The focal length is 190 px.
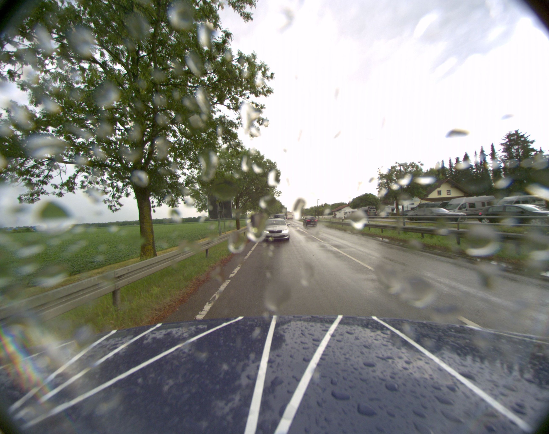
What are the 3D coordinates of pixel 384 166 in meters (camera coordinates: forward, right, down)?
(34.72, 19.54, -9.41)

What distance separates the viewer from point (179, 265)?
4882 mm

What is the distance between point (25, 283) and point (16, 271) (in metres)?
4.83

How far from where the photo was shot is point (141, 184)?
7675 mm

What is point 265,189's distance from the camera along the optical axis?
26.9 m

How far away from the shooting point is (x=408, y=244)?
978 cm

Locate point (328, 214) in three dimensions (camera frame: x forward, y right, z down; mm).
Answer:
(79797, 21874, -1998)

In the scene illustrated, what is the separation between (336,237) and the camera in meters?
13.9

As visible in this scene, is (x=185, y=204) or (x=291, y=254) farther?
(x=185, y=204)

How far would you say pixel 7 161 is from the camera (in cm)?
474

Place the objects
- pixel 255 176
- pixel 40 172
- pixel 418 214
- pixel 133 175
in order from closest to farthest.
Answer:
1. pixel 40 172
2. pixel 133 175
3. pixel 418 214
4. pixel 255 176

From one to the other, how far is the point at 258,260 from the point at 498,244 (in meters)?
8.14

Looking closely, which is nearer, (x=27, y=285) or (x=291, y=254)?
(x=291, y=254)

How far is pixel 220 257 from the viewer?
7481 millimetres

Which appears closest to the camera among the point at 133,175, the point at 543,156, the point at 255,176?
the point at 133,175

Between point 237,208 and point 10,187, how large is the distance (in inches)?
905

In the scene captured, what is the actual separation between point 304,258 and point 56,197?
31.2 feet

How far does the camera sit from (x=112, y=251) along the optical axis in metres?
18.4

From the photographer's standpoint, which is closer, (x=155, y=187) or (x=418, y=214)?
(x=155, y=187)

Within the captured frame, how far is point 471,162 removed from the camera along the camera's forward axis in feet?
160

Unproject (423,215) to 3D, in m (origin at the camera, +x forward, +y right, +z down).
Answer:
(19.34, 14.88, -0.37)

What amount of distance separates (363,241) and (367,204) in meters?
47.3

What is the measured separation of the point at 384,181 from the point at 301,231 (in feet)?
72.3
